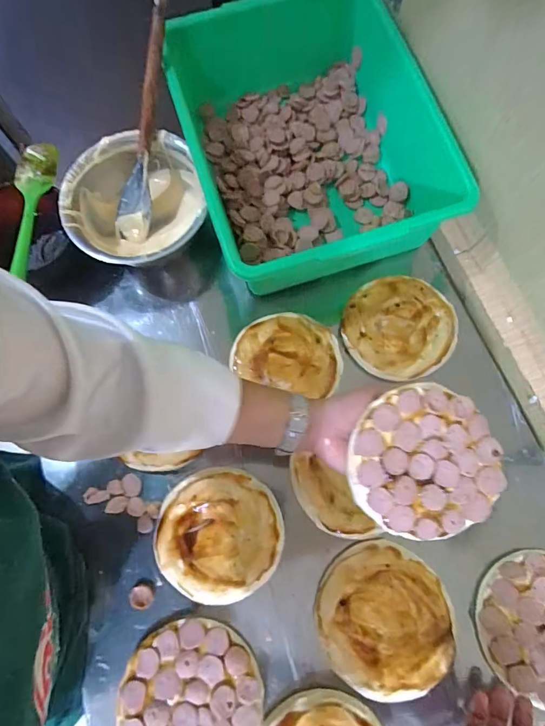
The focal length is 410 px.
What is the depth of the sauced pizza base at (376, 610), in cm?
45.0
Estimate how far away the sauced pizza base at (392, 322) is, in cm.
54.5
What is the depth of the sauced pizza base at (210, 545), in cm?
48.0
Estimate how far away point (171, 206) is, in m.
0.51
